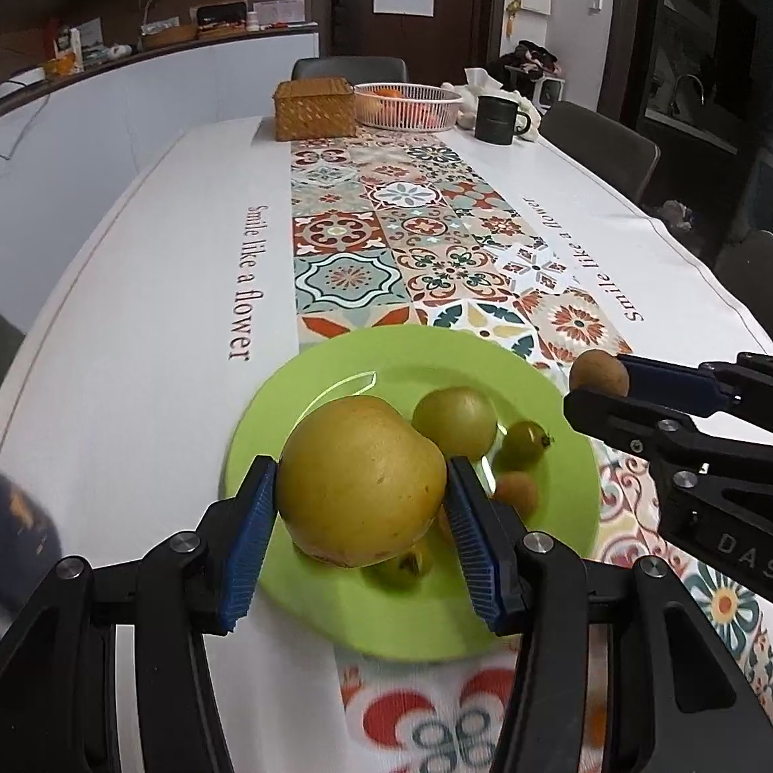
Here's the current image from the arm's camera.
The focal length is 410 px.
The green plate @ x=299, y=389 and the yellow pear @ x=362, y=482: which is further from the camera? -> green plate
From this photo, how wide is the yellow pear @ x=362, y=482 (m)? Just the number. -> 0.045
